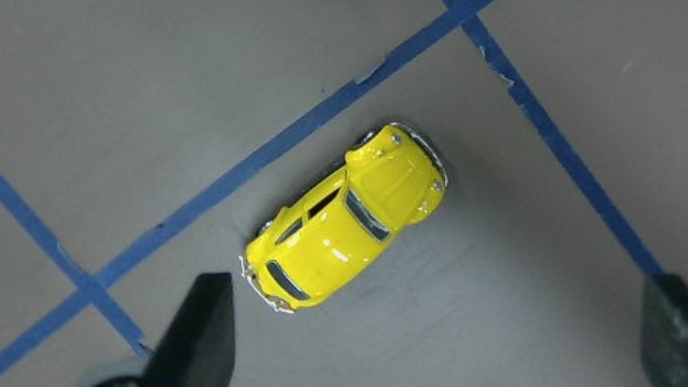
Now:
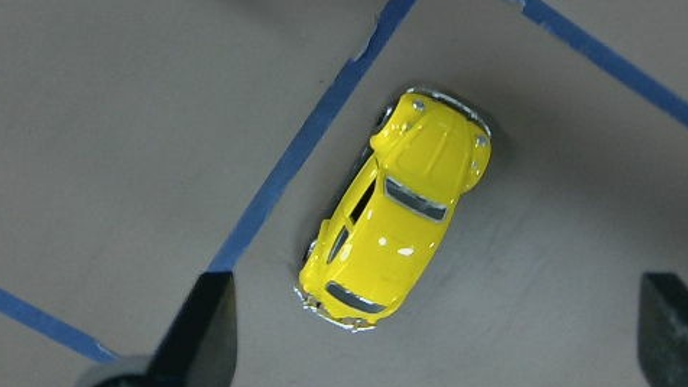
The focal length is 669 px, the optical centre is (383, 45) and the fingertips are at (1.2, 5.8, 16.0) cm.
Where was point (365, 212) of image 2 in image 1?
[321, 213]
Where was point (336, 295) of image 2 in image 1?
[272, 273]
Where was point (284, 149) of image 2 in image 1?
[272, 136]
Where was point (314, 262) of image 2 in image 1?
[264, 239]
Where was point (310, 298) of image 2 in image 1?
[249, 268]
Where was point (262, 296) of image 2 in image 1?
[209, 253]
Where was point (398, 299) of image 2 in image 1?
[322, 295]
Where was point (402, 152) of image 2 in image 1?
[369, 173]
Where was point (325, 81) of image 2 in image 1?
[326, 92]
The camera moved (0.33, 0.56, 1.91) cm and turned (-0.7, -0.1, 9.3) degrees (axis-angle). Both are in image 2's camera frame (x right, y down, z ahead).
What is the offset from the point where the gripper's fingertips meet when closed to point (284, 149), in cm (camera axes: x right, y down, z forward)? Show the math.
Match in image 1: (272, 136)
Lens distortion: small
Corrected for the turn = (272, 136) rotated by (0.7, 0.1, -9.3) degrees = (289, 144)
Parallax in x = 289 - 284 = 5 px, too small to triangulate
Estimated depth ≈ 30.2 cm
Right of the camera = (x - centre x) × depth / focal length = (284 - 383) × 30.2 / 669 = -4.5 cm
Down from the camera = (y - centre y) × depth / focal length = (149 - 45) × 30.2 / 669 = 4.7 cm
Offset = (right, down, depth) - fingertips = (-4.5, 4.7, 30.2) - (1.2, 5.8, 16.0) = (-5.7, -1.1, 14.2) cm
Between the fingers? no
